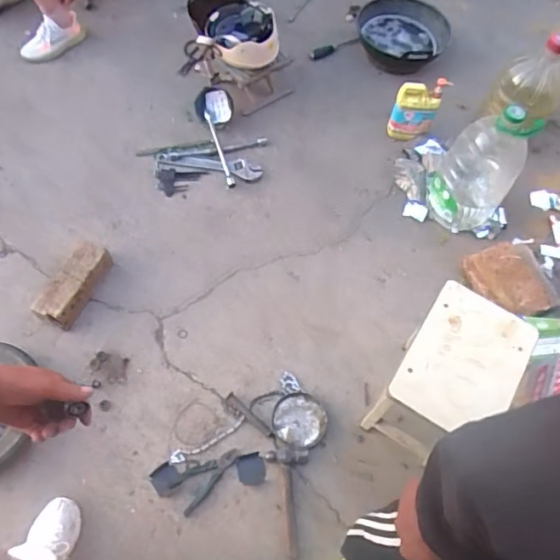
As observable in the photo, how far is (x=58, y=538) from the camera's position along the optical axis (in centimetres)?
116.7

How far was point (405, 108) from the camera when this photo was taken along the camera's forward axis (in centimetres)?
182.2

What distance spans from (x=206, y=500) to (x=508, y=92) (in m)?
1.60

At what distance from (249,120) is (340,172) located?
0.38 m

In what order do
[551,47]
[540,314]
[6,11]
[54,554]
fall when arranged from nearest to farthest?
[54,554] → [540,314] → [551,47] → [6,11]

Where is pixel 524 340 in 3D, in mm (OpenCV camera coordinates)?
(541, 132, 1167)

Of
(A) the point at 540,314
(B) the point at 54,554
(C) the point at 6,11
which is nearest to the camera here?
(B) the point at 54,554

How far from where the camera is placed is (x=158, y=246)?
1.60 meters

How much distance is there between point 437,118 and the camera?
182.4cm

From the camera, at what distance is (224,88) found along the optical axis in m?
1.80

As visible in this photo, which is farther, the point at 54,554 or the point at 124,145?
the point at 124,145

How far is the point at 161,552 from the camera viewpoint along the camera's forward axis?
1245mm

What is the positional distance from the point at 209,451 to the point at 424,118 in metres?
1.30

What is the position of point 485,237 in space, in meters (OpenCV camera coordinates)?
(0.678, -0.139, 1.736)

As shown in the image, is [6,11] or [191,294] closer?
[191,294]

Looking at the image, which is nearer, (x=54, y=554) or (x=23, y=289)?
(x=54, y=554)

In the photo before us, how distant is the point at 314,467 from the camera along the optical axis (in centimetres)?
140.0

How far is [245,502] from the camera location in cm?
131.1

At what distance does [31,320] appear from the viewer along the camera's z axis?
148.4 cm

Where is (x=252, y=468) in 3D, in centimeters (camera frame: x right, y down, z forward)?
(-7.1, 48.0, 134.4)

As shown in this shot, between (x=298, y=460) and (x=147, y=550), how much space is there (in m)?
0.42

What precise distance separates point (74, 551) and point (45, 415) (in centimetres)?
78.7

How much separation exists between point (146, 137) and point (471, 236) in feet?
3.75
